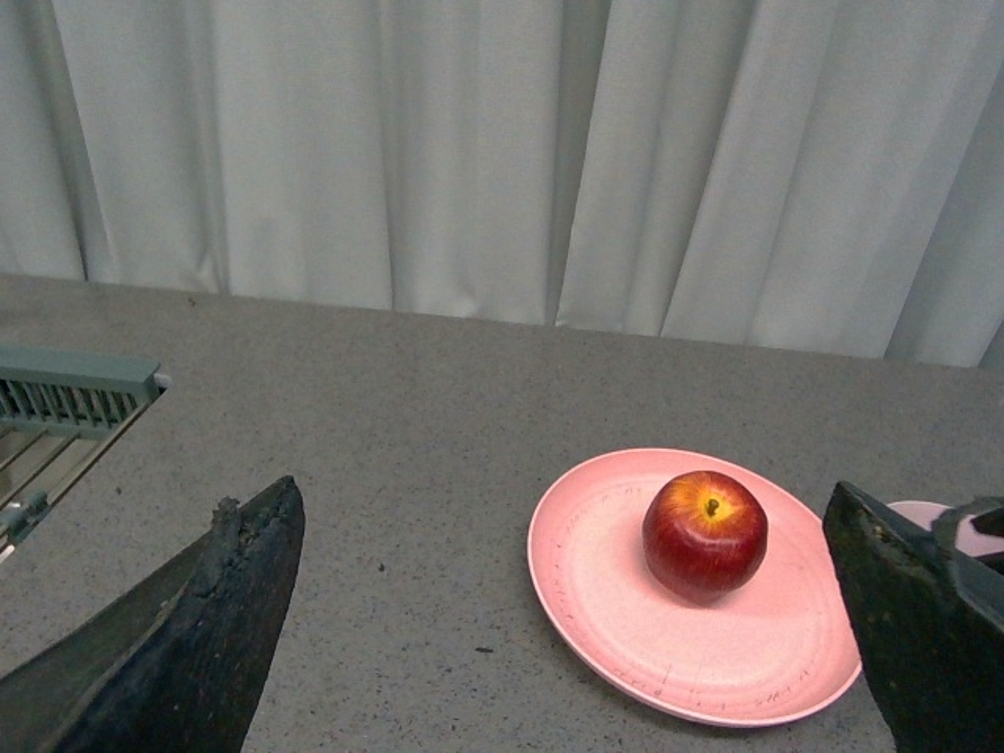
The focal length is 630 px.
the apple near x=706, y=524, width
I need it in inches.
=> Probably around 2.9 in.
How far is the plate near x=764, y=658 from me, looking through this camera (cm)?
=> The camera is 39.1 cm from the plate near x=764, y=658.
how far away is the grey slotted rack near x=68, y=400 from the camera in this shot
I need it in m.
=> Looks like 0.648 m.
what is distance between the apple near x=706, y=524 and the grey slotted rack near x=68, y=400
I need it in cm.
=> I'd say 63.9 cm.
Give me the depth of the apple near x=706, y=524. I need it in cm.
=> The apple near x=706, y=524 sits about 39.1 cm away.
